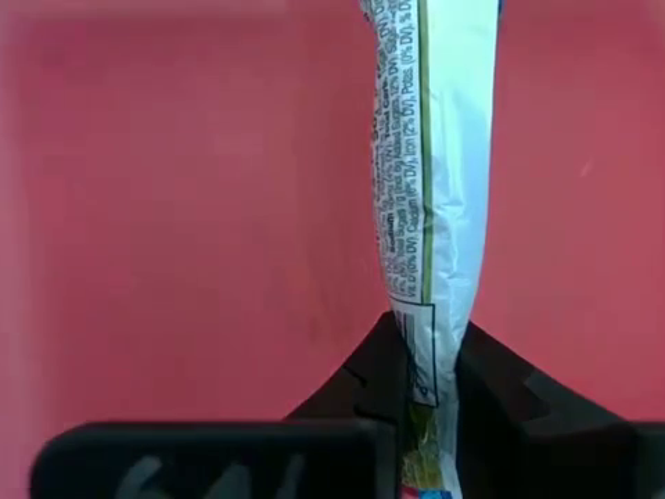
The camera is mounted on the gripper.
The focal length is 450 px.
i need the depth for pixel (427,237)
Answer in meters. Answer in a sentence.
Seen from the camera, pixel (427,237) lies at a depth of 0.077 m.
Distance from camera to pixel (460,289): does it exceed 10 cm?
No.
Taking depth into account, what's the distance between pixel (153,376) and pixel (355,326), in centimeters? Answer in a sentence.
The segment joining pixel (153,376) and pixel (355,326) has a length of 6.4 cm.
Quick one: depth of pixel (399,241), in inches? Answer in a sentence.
From where the picture was taken, pixel (399,241) is about 3.2 in away.
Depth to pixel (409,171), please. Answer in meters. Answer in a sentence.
Pixel (409,171) has a depth from the camera of 0.078 m.
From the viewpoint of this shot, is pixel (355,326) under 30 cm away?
Yes.
